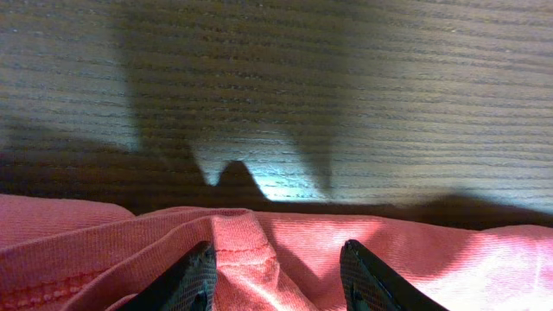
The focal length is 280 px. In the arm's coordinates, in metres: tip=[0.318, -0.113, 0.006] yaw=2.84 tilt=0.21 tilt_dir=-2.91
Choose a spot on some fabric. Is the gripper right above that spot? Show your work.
Fabric: pixel (79, 267)
Going straight down, the gripper lands at: (274, 253)
Error right in the picture ≈ -0.057 m
Error up in the picture ≈ 0.006 m, ignoring height (the point only appears below the landing spot because of the viewpoint)
Picture right, in the arm's axes = (cos(yaw), sin(yaw)) = (cos(2.84), sin(2.84)) = (-0.955, 0.297)
Picture up, in the arm's axes = (-sin(yaw), cos(yaw)) = (-0.297, -0.955)
Move = error right · picture right + error up · picture up = -0.057 · (-0.955, 0.297) + 0.006 · (-0.297, -0.955) = (0.053, -0.023) m
Target = tip + move = (0.318, -0.113) + (0.053, -0.023) = (0.371, -0.136) m
Distance to move = √(0.053² + (-0.023)²) = 0.058 m
Lined up (within 0.02 m)? 0.058 ≥ 0.02, so no
